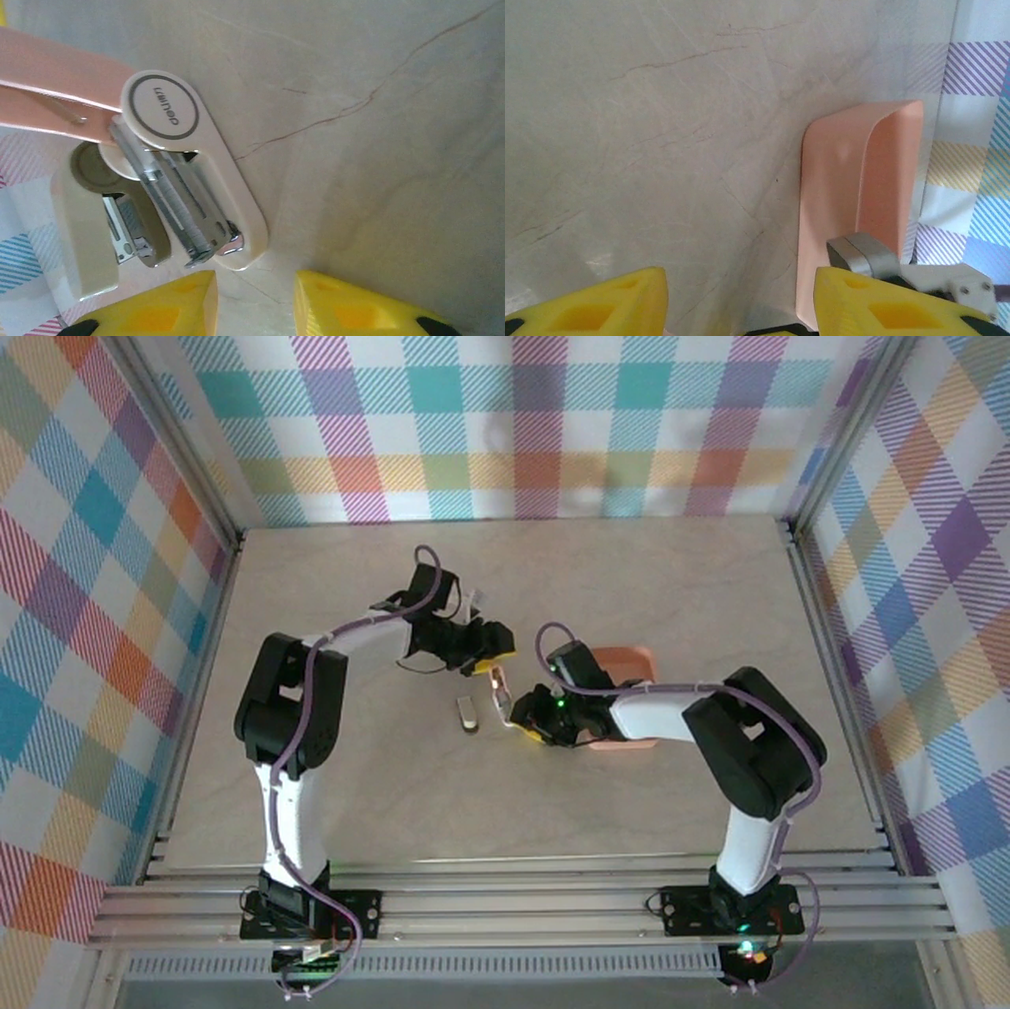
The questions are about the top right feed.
[request] Give the along-axis distance from the fingertip plane to the grey bracket at (x=864, y=254).
[reply] 5.2 cm.
[request] Can you tell how far the orange tray at (x=859, y=185) is from the camera?
[reply] 18.8 cm.
[request] Is the orange tray at (x=859, y=185) right of the gripper or left of it?
[reply] Right.
[request] Compute the lateral displacement of the grey bracket at (x=864, y=254) from the center of the fingertips.
[reply] Right by 5.9 cm.
